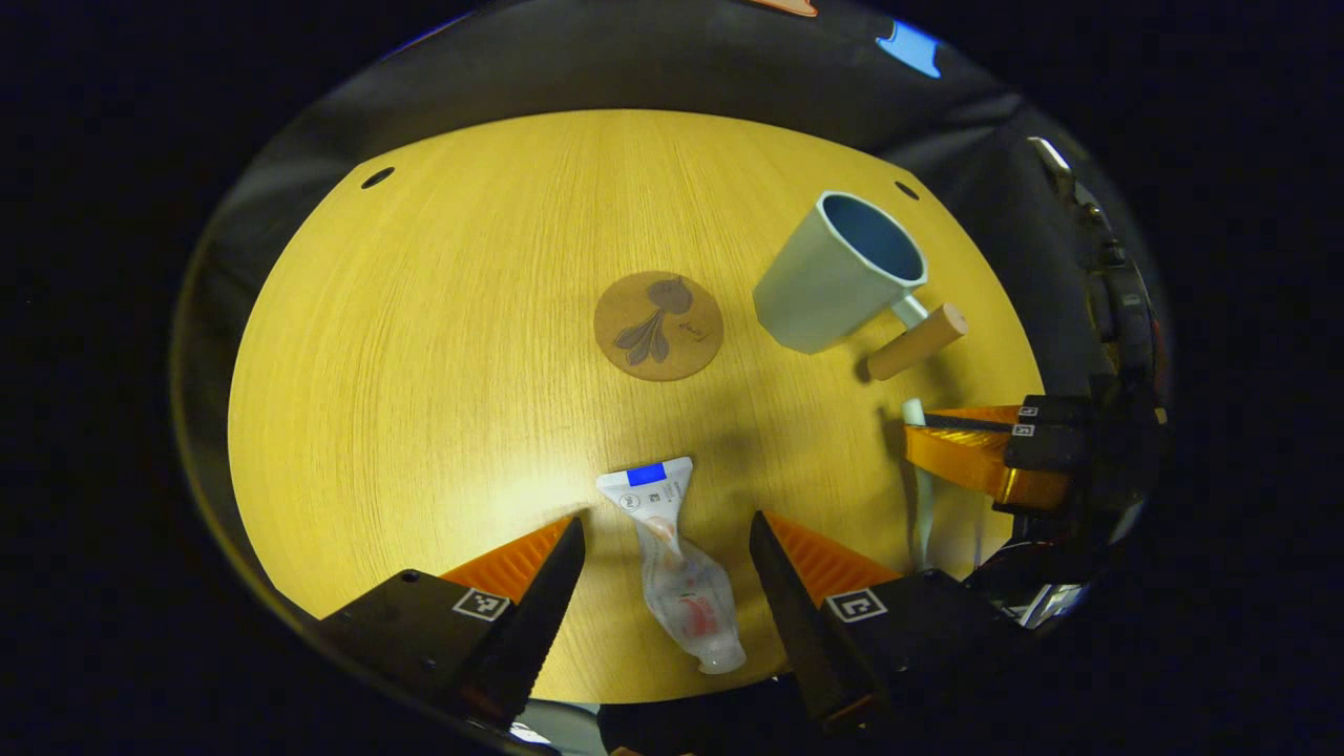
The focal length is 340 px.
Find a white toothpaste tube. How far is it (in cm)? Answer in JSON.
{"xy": [688, 589], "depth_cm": 13.8}
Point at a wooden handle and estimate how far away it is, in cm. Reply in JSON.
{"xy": [940, 329], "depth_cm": 12.8}
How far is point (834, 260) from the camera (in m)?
0.14
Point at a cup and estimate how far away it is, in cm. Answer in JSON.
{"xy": [846, 271], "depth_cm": 13.8}
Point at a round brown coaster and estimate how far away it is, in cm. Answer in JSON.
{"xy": [655, 318], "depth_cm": 21.7}
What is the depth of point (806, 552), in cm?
10.6
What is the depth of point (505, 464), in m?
0.17
